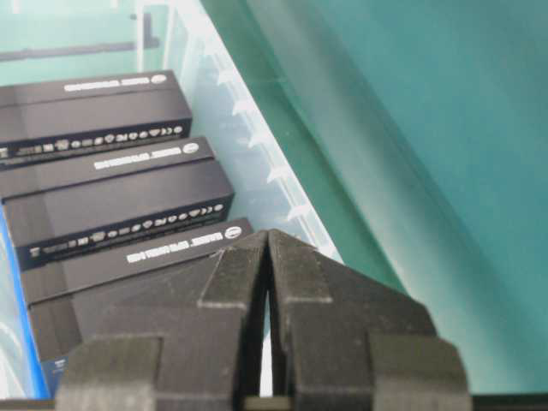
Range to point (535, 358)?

44.2 centimetres.

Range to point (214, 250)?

35.5 centimetres.

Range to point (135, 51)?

46.3 centimetres.

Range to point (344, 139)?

58.4 centimetres.

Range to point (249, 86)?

63.3 centimetres.

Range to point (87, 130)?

38.6 centimetres.

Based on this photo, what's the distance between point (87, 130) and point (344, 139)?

28.5 centimetres.

